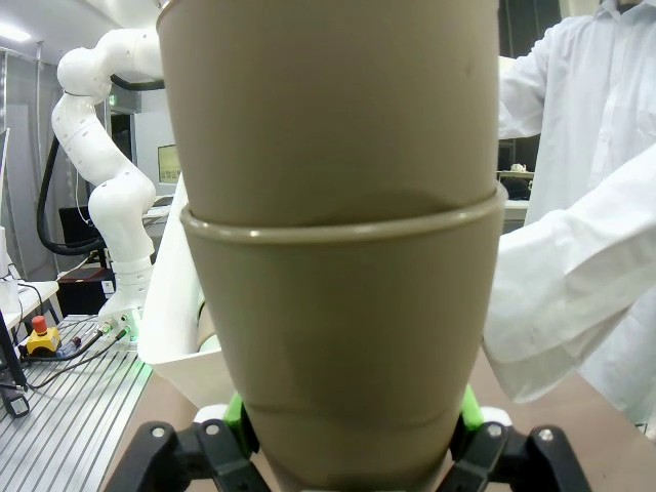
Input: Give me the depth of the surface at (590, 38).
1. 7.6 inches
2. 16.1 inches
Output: 2.
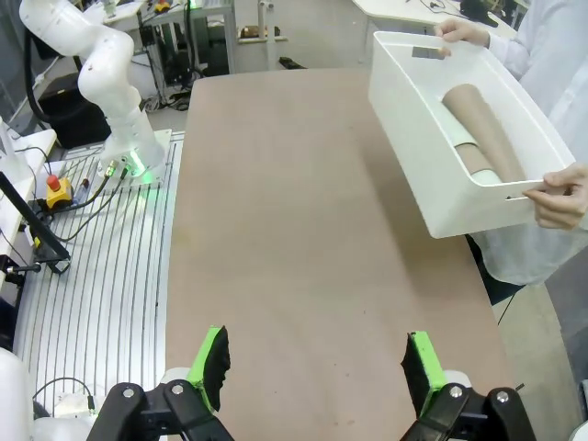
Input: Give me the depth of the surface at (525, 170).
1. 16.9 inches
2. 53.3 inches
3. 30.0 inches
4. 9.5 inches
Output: 1.
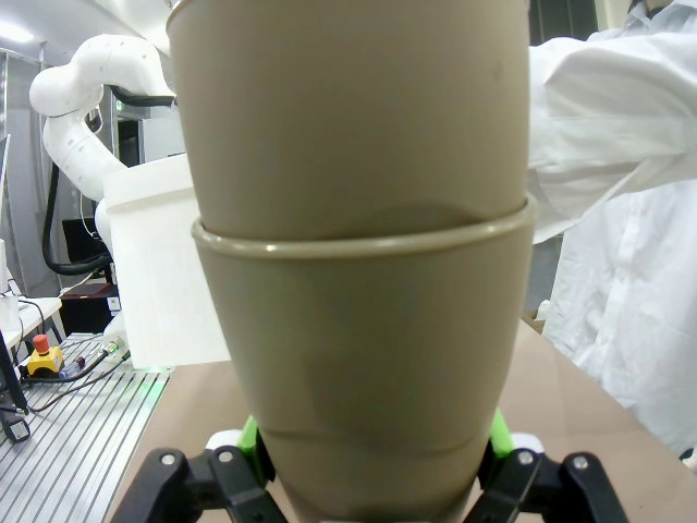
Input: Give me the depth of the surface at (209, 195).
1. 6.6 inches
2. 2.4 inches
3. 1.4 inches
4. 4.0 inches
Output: 2.
